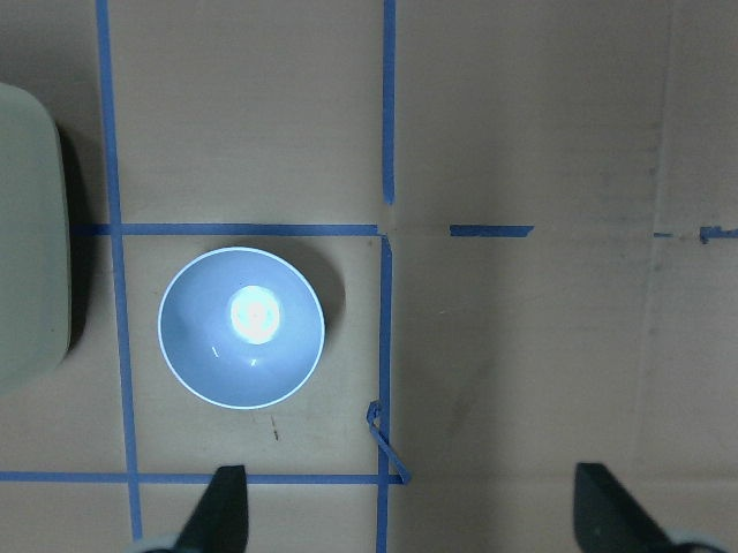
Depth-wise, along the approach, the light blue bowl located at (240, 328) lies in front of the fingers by 12.9 inches.
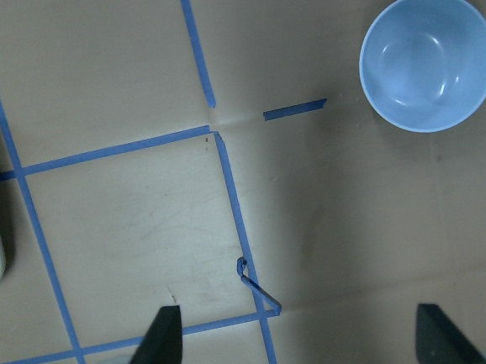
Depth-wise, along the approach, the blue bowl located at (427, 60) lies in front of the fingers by 11.1 inches.
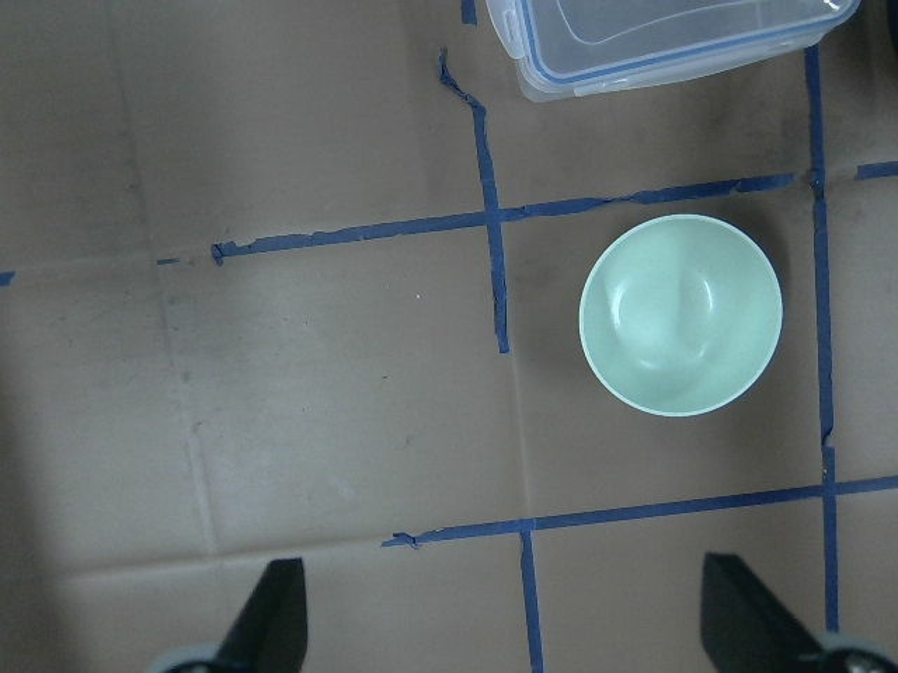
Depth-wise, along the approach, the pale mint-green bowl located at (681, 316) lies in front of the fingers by 12.9 inches.
